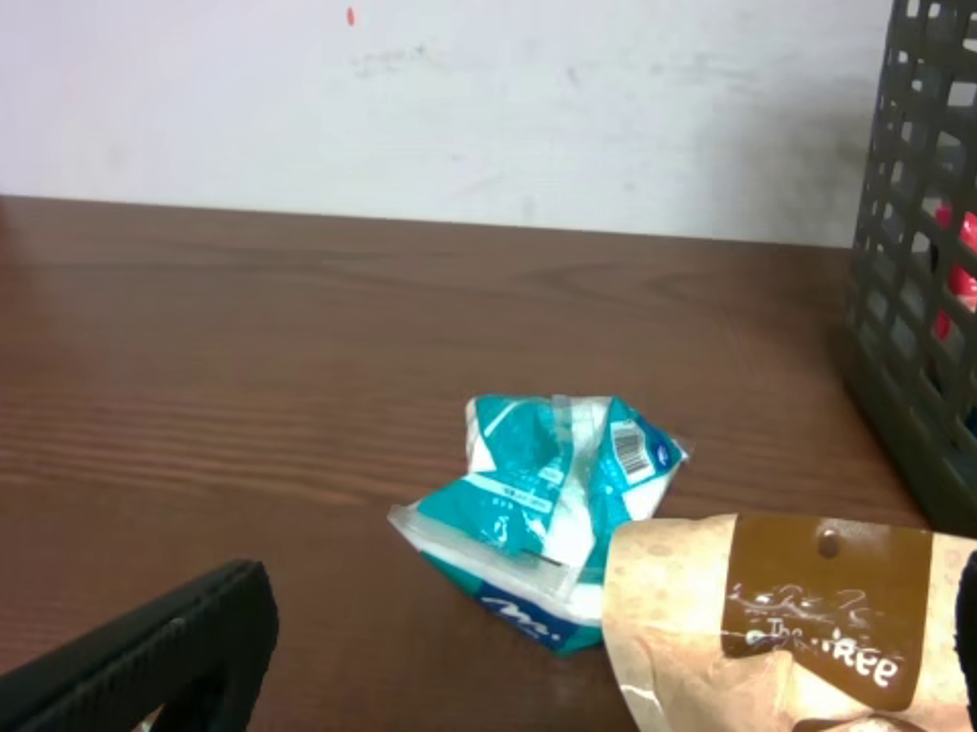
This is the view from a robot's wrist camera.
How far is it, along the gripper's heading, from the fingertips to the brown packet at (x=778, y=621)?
95 millimetres forward.
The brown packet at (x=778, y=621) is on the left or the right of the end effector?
Confirmed: right.
